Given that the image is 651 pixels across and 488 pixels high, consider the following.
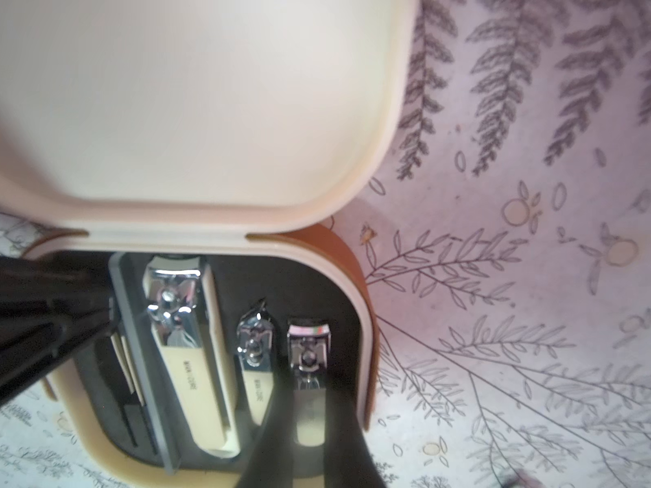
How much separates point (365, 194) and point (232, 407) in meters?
0.09

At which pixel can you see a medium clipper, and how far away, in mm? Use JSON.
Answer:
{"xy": [254, 350], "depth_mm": 90}

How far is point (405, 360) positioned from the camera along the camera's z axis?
0.10 m

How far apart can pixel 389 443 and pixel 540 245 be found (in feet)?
0.32

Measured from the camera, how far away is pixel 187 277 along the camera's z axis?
0.08 metres

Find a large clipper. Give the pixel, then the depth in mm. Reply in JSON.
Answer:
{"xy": [183, 338], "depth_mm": 85}

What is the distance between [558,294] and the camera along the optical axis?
92mm

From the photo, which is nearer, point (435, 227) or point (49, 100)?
point (49, 100)

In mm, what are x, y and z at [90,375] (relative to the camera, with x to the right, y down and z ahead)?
(-85, 45, 95)

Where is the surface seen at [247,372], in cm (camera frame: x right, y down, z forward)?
(-2.7, 4.1, 9.3)

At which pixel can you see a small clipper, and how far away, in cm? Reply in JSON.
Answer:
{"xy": [307, 350], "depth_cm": 9.0}

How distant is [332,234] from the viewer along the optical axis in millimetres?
84

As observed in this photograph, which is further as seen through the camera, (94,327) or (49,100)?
(94,327)

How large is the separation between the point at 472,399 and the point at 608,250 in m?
0.07

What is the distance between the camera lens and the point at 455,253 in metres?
0.09

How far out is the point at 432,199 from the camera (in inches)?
3.19

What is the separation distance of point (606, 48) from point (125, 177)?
0.12 metres

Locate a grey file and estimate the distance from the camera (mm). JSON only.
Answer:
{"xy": [143, 358], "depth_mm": 90}

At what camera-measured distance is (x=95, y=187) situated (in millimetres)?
64

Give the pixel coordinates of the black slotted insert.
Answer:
(303,287)

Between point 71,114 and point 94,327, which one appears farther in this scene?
point 94,327

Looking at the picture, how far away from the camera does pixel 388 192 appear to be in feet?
0.26
